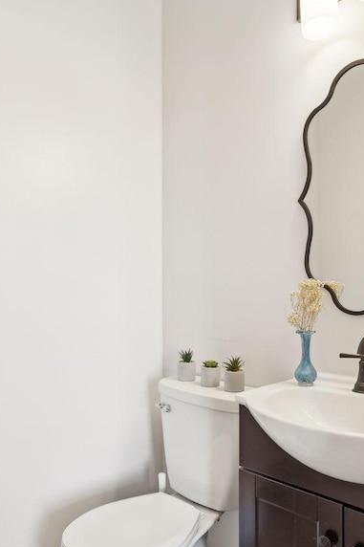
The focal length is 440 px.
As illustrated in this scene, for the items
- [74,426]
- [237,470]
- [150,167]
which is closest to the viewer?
[237,470]

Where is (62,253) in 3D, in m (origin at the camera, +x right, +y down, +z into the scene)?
(-0.44, -0.07, 1.71)

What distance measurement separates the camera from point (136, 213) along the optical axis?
6.40 ft

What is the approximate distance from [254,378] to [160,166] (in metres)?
1.05

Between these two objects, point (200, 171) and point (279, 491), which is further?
point (200, 171)

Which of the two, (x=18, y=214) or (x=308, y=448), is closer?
(x=308, y=448)

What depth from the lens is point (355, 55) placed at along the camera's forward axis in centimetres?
134

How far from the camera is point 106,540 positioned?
129 centimetres

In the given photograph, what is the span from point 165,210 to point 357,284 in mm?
987

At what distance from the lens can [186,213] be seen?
6.31 ft

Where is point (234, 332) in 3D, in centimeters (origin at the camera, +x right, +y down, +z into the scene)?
(21, 23, 170)

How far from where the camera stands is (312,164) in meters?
1.45

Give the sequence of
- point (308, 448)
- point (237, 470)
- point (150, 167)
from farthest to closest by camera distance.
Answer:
point (150, 167)
point (237, 470)
point (308, 448)

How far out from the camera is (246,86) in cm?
169

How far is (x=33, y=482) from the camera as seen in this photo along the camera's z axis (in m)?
1.58

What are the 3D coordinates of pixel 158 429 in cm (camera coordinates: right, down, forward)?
(-10, 70, 195)

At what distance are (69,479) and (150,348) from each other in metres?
0.60

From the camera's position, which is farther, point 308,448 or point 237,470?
point 237,470

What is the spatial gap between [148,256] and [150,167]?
0.40m

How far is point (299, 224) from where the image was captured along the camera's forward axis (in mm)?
1490

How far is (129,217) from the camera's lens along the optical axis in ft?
6.32

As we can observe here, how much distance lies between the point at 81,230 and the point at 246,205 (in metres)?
0.64

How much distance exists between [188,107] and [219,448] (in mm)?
1386
